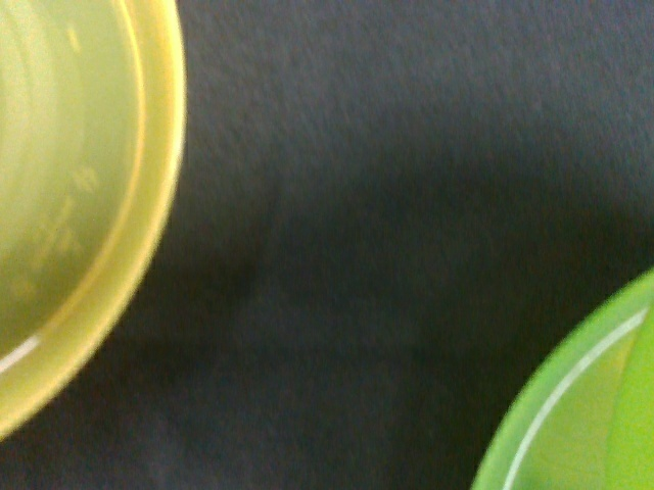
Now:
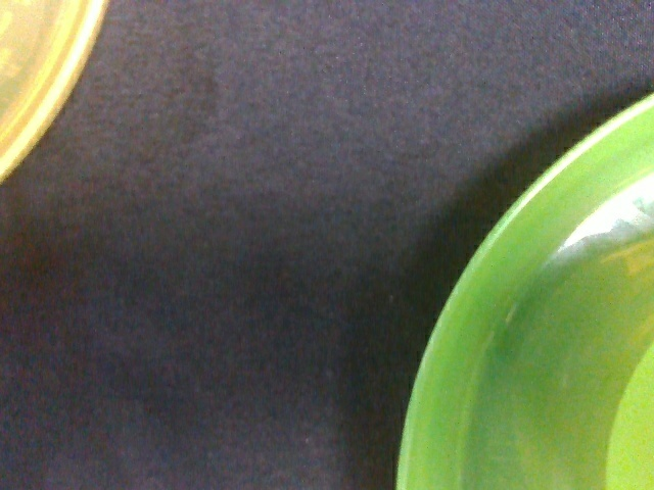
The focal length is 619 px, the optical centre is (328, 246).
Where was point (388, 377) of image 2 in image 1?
out of view
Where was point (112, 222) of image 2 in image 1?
[174, 380]
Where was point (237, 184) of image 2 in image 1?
[285, 339]
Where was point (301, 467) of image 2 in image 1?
out of view
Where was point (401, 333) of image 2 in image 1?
[441, 468]
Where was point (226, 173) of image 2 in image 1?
[274, 329]
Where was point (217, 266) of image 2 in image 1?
[270, 415]
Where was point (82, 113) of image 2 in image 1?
[142, 283]
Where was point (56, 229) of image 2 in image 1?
[124, 389]
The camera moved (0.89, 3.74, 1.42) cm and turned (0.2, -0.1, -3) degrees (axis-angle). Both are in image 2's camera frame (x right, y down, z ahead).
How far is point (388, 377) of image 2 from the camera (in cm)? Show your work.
In image 1: out of view, so can't triangulate
Depth ≈ 14.0 cm
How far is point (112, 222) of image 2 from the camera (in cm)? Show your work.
In image 1: (174, 380)
Lens distortion: small
Without the rotation = (174, 380) rotated by (-0.2, 0.1, 3) degrees = (168, 374)
Shift in y = 374 − 222 = 152 px
Pixels from centre = 374 − 246 = 128 px
Depth = (focal length × move down − pixels from centre × move ahead) ÷ shift = (619 × 3.74 − 128 × 1.42) ÷ 152 = (2315.06 − 181.76) ÷ 152 = 2133.3 ÷ 152 = 14.0 cm
